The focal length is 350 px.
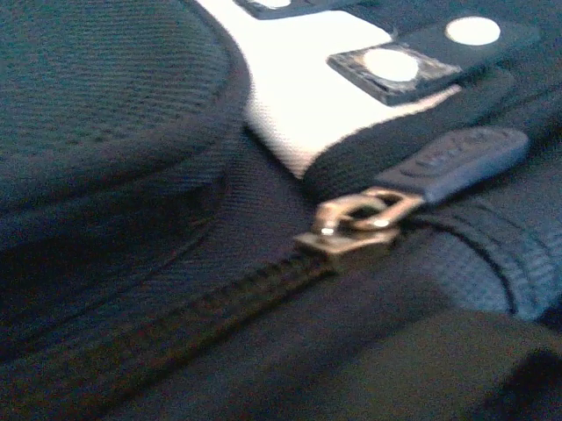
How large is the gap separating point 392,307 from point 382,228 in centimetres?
2.6

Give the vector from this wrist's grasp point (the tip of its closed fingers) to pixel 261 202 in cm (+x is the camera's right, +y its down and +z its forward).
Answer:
(-0.9, -3.9, 5.9)

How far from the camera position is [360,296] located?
2.93 inches

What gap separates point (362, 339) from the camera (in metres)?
0.068

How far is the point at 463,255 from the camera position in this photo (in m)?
0.085

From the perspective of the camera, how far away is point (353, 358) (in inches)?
2.58

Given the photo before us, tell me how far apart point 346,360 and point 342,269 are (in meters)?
0.024

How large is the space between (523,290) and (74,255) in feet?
0.464

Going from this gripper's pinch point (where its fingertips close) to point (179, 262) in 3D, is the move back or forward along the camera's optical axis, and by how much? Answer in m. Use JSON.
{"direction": "forward", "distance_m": 0.038}

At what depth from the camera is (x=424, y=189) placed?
100 mm

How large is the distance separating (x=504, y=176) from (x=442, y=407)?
87 millimetres

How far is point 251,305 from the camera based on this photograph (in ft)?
0.248

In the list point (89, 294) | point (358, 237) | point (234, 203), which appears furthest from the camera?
point (234, 203)

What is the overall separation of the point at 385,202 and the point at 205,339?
64 mm

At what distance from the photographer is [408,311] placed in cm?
7.3

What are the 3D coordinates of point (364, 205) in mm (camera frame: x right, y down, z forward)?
(25, -2, 100)

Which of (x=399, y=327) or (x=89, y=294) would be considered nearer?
(x=399, y=327)

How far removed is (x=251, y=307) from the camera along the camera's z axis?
75mm

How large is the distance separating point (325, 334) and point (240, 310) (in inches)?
0.74

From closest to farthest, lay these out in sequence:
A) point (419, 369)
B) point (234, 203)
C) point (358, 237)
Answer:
point (419, 369) < point (358, 237) < point (234, 203)

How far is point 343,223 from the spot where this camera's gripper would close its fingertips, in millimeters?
35

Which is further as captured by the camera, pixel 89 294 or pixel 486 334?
pixel 89 294

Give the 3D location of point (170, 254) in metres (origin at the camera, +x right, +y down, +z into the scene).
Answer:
(-0.042, 0.016, 0.133)

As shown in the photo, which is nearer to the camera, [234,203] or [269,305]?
[269,305]

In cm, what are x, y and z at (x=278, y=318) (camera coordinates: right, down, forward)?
(0.0, 2.2, 7.3)

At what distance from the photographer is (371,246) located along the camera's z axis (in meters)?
0.089

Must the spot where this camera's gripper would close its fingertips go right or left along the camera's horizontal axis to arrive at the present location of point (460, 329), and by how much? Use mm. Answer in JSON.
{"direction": "right", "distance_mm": 33}
